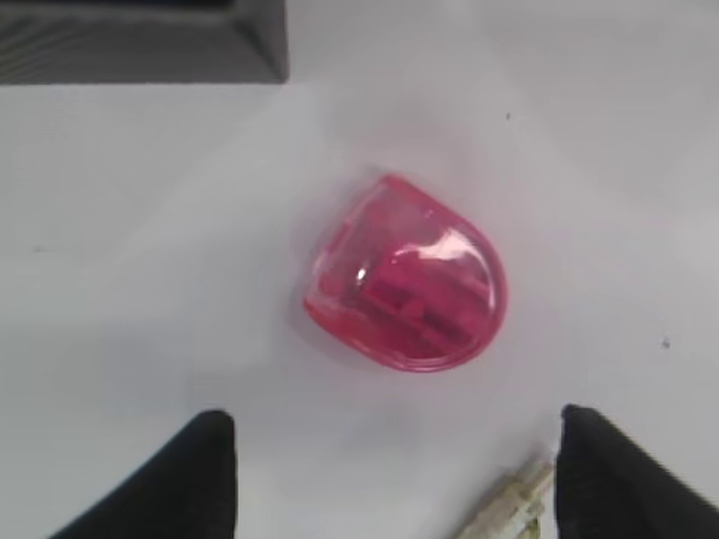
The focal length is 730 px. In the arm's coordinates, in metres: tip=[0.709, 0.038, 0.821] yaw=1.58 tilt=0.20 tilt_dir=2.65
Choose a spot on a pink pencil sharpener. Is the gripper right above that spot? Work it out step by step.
Pink pencil sharpener: at (407, 276)
Going straight down, the gripper lands at: (373, 360)
Offset right in the picture ≈ 0.005 m
Offset up in the picture ≈ 0.024 m
Picture right, in the arm's axes = (cos(yaw), sin(yaw)) = (cos(1.58), sin(1.58)) = (-0.009, 1.000)
Picture up, in the arm's axes = (-sin(yaw), cos(yaw)) = (-1.000, -0.009)
Move = offset right × picture right + offset up × picture up = 0.005 × (-0.009, 1.000) + 0.024 × (-1.000, -0.009) = (-0.024, 0.005) m
Target = tip + move = (0.709, 0.038) + (-0.024, 0.005) = (0.685, 0.043) m
Length of the move = √((-0.024)² + 0.005²) = 0.025 m
Lined up (within 0.02 m)? 0.025 ≥ 0.02, so no
